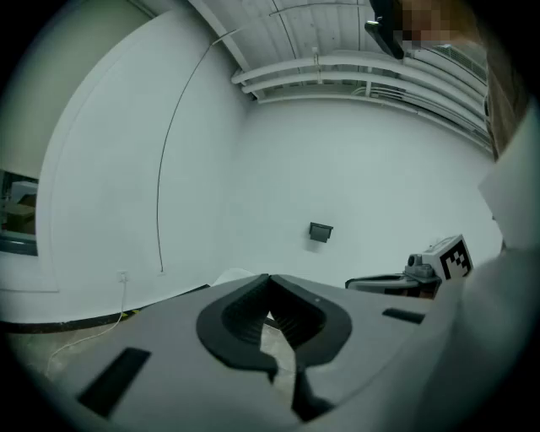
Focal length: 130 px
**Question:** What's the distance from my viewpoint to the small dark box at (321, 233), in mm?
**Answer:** Estimated at 944 mm.

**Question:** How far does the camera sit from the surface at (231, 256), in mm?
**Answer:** The camera is 1341 mm from the surface at (231, 256).

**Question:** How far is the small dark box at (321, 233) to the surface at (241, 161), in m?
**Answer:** Just about 1.22 m.

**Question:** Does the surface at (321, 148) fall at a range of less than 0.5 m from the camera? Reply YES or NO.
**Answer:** NO

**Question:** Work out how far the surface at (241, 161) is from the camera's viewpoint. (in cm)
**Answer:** Its depth is about 148 cm.

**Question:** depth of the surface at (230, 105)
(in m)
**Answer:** It's about 1.25 m away.

